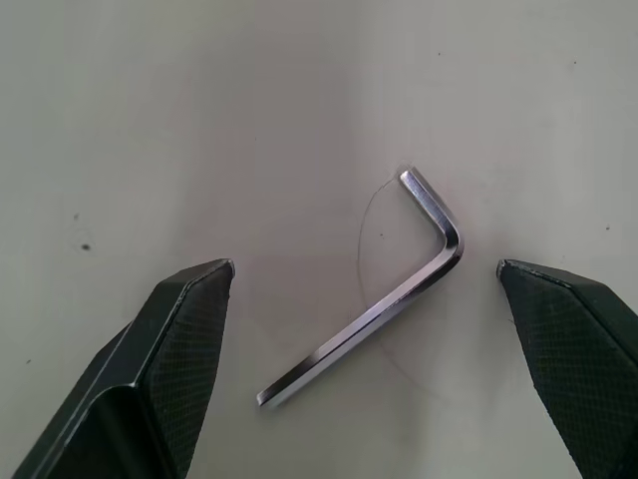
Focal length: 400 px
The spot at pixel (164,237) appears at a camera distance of 0.107m.
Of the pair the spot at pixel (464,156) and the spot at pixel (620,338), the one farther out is the spot at pixel (464,156).
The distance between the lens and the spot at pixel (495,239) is 0.103m.
